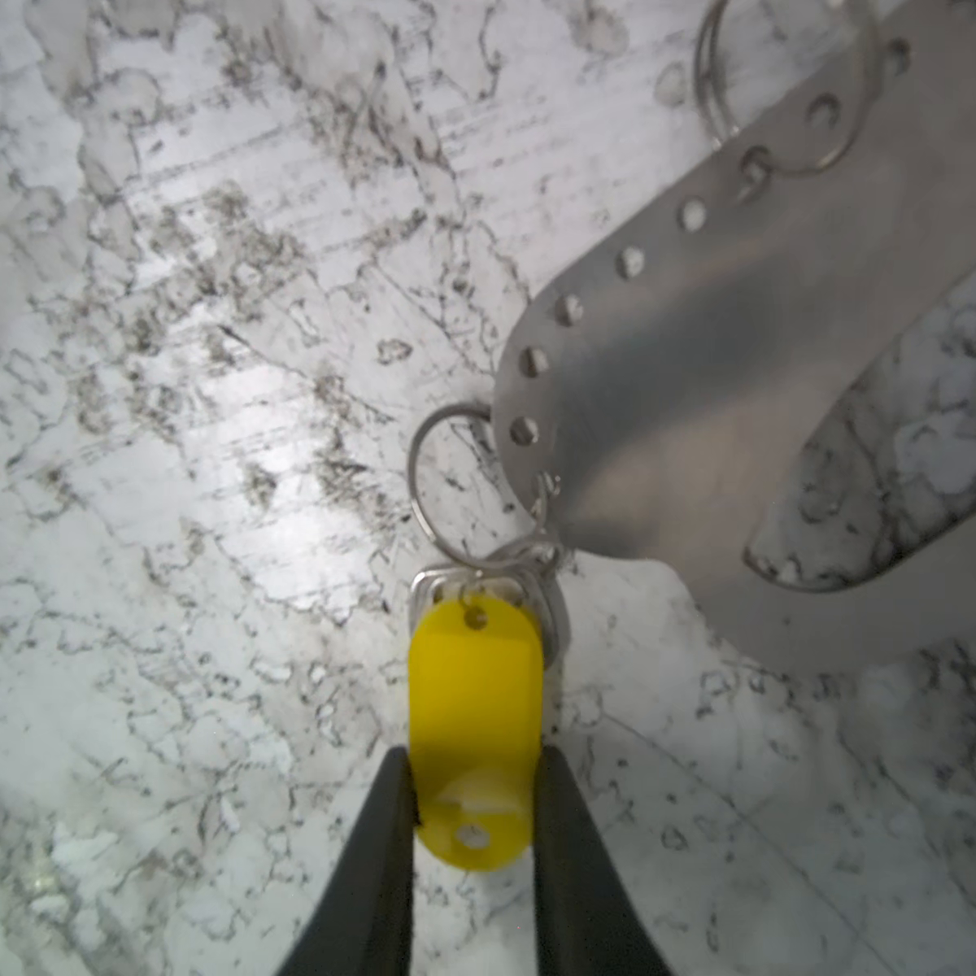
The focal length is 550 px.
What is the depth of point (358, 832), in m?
0.073
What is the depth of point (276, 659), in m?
0.098
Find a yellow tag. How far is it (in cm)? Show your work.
Pixel: (478, 638)
Endpoints: (476, 595), (476, 869)
Span in the image = 869 - 595 = 274 px
Real span ≈ 4.3 cm
Depth = focal length · real span / span in the image = 550 · 4.3 / 274 = 8.6 cm
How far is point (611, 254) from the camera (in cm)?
8.0
